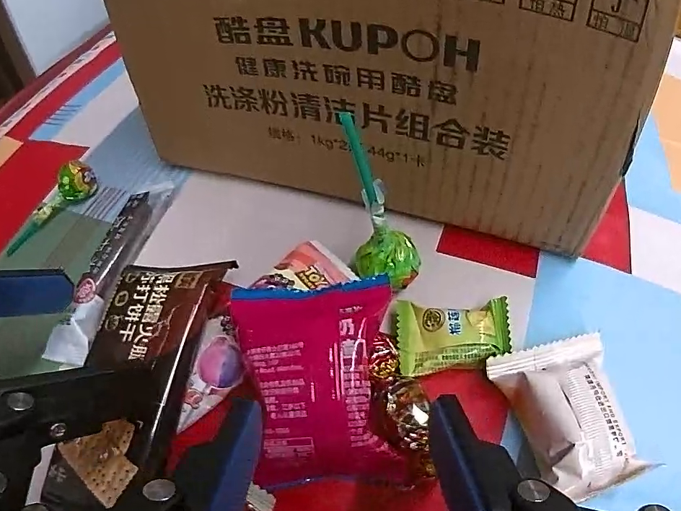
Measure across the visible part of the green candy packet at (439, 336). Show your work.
Physical span ≈ 4.4 cm
Endpoints: (393, 338), (510, 335)
Span in pixels = √((510 − 393)² + (338 − 335)²) = 117 px
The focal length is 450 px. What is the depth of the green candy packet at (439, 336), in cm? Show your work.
Depth = focal length × physical span ÷ span in pixels = 450 × 4.4 ÷ 117 = 16.9 cm
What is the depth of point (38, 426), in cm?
8.4
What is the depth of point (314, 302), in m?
0.148
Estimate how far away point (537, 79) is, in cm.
12.2
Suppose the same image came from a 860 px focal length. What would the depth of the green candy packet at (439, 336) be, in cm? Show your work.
Depth = focal length × physical span ÷ span in pixels = 860 × 4.4 ÷ 117 = 32.3 cm
